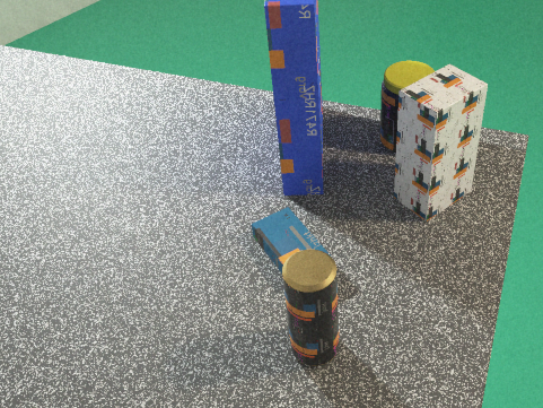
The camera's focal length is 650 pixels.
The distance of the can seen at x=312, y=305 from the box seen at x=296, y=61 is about 29.0 cm.
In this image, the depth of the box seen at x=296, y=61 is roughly 74.5 cm.
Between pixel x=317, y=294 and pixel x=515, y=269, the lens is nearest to pixel x=317, y=294.
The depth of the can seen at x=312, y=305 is 62.4 cm.
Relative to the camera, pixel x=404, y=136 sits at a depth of 78.5 cm.
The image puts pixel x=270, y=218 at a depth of 83.1 cm.
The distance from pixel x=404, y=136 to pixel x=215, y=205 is 27.9 cm.
